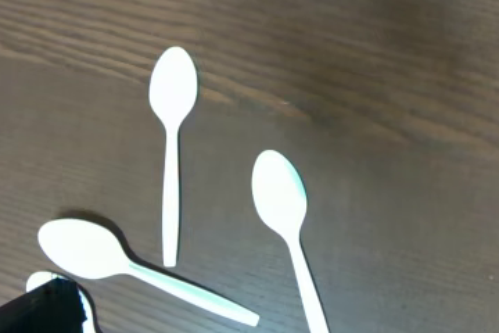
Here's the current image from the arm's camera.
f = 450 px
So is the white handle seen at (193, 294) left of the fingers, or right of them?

left

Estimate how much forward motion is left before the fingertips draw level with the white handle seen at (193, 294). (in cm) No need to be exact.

approx. 17 cm

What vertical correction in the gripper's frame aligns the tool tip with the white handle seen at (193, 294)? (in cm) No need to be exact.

17 cm down

